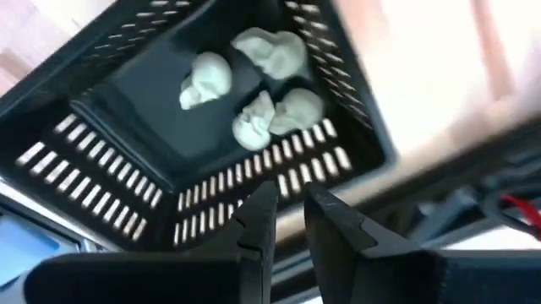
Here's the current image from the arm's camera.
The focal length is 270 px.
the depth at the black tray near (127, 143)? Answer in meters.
Approximately 0.173 m.

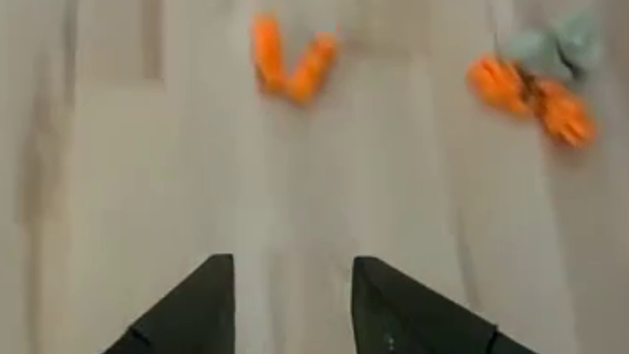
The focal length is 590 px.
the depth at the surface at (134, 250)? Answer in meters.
Approximately 0.253 m.

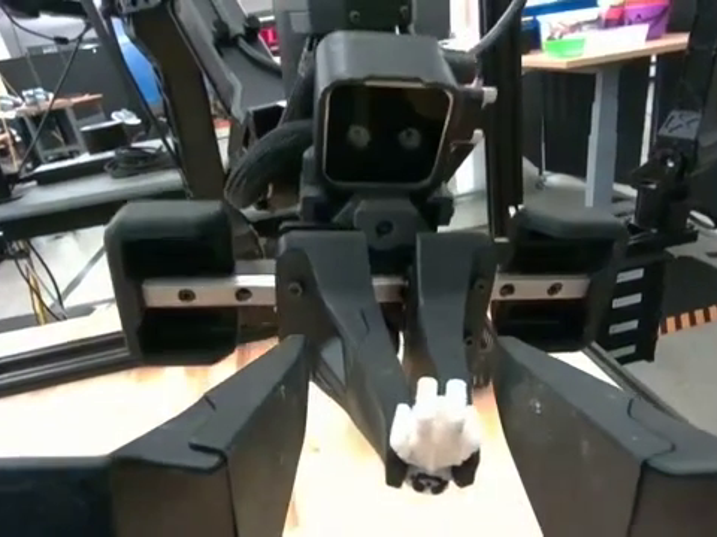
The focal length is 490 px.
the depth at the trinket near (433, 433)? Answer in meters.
Approximately 0.108 m.

